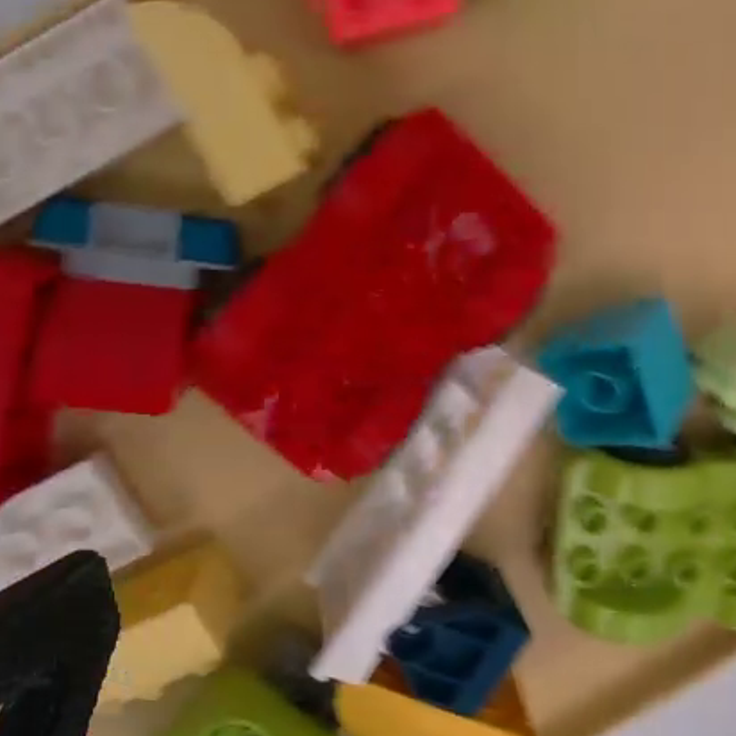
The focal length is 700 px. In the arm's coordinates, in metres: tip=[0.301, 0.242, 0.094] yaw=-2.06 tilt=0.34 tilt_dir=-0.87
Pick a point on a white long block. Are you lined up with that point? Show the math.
White long block: pixel (431, 517)
Where the gripper would land: (408, 414)
Offset right in the image ≈ 0.006 m
Offset up in the image ≈ -0.028 m
Image right, in the arm's axes = (cos(yaw), sin(yaw)) = (cos(-2.06), sin(-2.06)) = (-0.470, -0.883)
Image up, in the arm's axes = (-sin(yaw), cos(yaw)) = (0.883, -0.470)
Move = offset right × image right + offset up × image up = 0.006 × (-0.470, -0.883) + (-0.028) × (0.883, -0.470) = (-0.028, 0.008) m
Goal = tip + move = (0.301, 0.242) + (-0.028, 0.008) = (0.273, 0.250) m
Distance to move = √((-0.028)² + 0.008²) = 0.029 m
Lined up (within 0.02 m)? 0.029 ≥ 0.02, so no
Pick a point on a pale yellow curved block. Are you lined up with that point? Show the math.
Pale yellow curved block: pixel (233, 99)
Where the gripper would land: (408, 414)
Offset right in the image ≈ -0.041 m
Offset up in the image ≈ 0.079 m
Image right, in the arm's axes = (cos(yaw), sin(yaw)) = (cos(-2.06), sin(-2.06)) = (-0.470, -0.883)
Image up, in the arm's axes = (-sin(yaw), cos(yaw)) = (0.883, -0.470)
Move = offset right × image right + offset up × image up = -0.041 × (-0.470, -0.883) + 0.079 × (0.883, -0.470) = (0.089, -0.001) m
Goal = tip + move = (0.301, 0.242) + (0.089, -0.001) = (0.390, 0.241) m
Distance to move = √(0.089² + (-0.001)²) = 0.089 m
Lined up (within 0.02 m)? 0.089 ≥ 0.02, so no
